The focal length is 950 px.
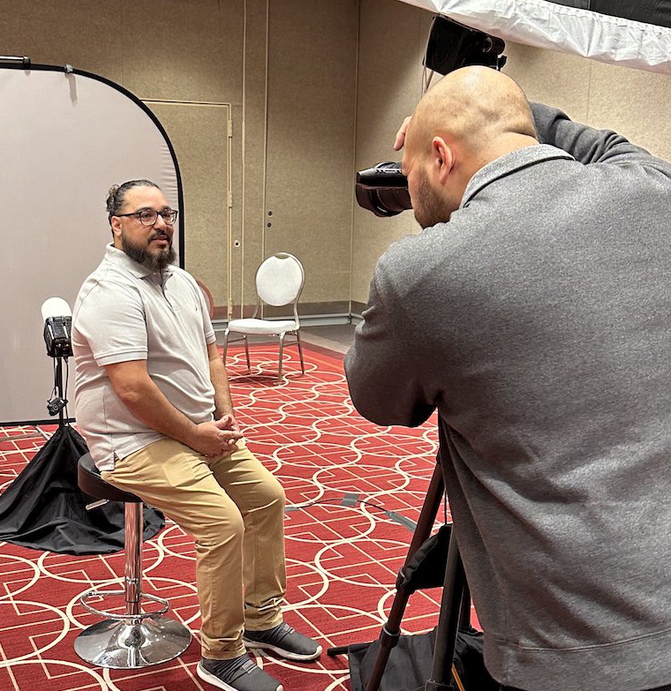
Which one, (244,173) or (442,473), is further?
(244,173)

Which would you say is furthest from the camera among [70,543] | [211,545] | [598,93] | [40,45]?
[40,45]

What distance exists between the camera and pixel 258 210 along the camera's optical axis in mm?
9565

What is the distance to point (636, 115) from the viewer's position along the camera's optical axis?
6.65 meters

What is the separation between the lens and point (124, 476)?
2730 millimetres

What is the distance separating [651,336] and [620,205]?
0.16 meters

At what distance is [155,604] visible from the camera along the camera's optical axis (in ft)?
10.8

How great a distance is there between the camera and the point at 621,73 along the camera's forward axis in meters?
6.68

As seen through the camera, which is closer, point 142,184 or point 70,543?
point 142,184

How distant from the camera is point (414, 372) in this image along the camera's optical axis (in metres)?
1.19

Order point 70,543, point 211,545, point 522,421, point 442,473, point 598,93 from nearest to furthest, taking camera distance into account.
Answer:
point 522,421
point 442,473
point 211,545
point 70,543
point 598,93

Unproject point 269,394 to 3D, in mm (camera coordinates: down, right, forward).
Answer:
(339, -456, 6514)

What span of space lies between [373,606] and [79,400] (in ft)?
4.15

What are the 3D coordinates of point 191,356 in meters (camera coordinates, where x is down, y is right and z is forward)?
(0.03, -0.44, 2.89)

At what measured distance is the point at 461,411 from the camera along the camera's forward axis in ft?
3.88

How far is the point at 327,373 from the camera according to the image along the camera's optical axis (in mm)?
7304

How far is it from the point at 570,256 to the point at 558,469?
0.25m

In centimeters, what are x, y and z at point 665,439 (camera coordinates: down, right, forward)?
(11, 39, 114)

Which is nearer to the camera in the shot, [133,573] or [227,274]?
[133,573]

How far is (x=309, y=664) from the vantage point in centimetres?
292

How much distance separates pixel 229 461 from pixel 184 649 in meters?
0.62

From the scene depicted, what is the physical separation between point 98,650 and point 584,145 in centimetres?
222

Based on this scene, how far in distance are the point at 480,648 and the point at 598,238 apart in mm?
1403
